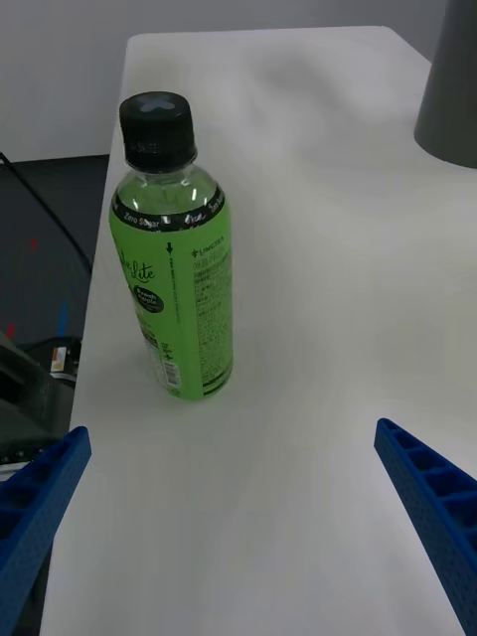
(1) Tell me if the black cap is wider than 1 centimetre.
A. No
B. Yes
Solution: B
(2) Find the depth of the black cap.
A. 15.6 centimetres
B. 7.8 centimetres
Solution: A
